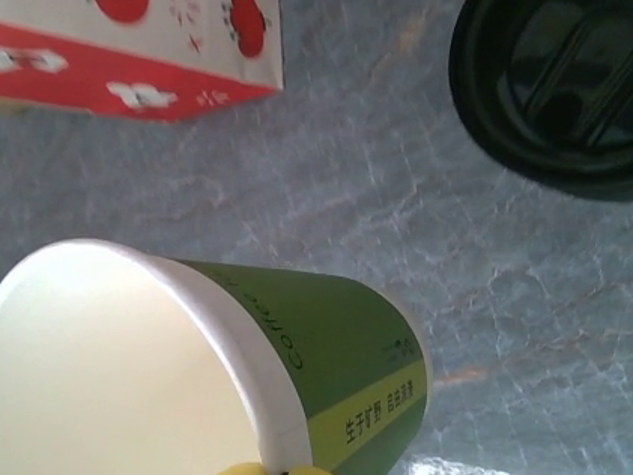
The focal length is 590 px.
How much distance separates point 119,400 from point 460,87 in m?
0.161

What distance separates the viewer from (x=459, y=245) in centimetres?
28.5

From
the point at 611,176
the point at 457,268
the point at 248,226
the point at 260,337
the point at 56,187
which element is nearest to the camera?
the point at 260,337

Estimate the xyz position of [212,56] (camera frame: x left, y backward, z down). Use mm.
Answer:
(54, -308, -93)

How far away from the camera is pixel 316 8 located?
0.333 m

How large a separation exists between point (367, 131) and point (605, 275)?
0.135 m

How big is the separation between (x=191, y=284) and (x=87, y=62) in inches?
8.70

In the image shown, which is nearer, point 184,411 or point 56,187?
point 184,411

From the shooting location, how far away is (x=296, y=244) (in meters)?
0.346

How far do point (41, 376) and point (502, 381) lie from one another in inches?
8.19

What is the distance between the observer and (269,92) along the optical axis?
35.2 centimetres

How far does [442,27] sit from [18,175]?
0.439 meters

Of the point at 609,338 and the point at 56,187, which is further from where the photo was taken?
the point at 56,187

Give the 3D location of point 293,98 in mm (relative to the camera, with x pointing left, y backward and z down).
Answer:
(13, -344, -80)

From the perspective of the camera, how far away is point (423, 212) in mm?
296

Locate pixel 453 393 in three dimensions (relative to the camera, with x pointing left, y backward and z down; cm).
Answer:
(-6.7, -28.8, 7.7)

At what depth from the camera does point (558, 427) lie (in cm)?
25.8

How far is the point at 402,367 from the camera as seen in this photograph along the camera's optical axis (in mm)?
148

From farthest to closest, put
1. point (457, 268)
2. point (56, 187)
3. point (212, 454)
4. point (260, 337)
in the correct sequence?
point (56, 187)
point (457, 268)
point (212, 454)
point (260, 337)

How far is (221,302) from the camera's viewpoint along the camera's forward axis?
0.326 ft

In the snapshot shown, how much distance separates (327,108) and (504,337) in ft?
0.503

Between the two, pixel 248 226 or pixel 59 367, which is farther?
pixel 248 226

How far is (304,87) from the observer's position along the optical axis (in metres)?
0.340
